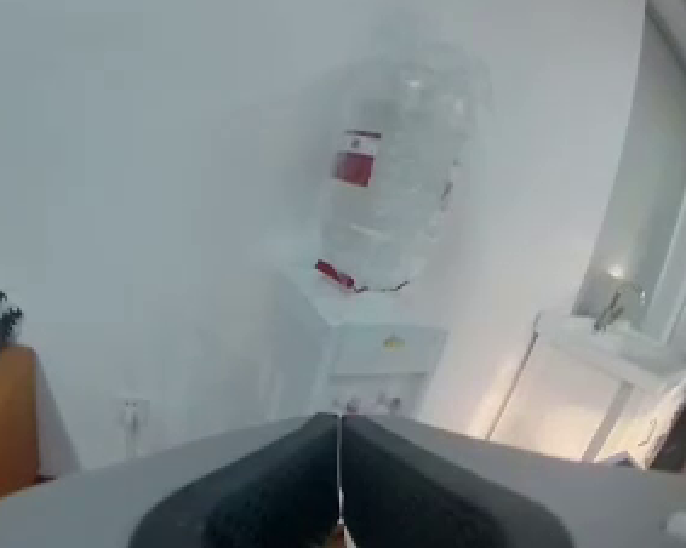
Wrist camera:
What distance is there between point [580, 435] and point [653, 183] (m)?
1.78

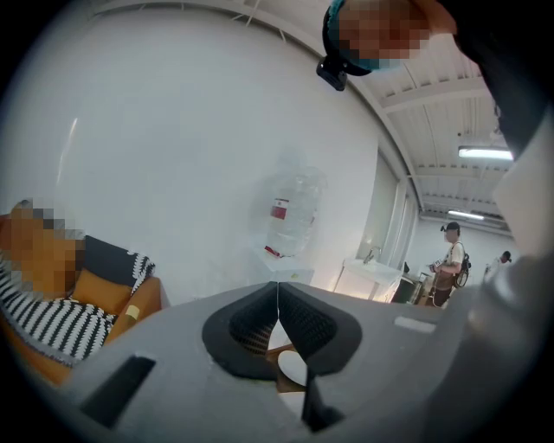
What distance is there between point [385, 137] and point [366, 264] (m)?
2.03

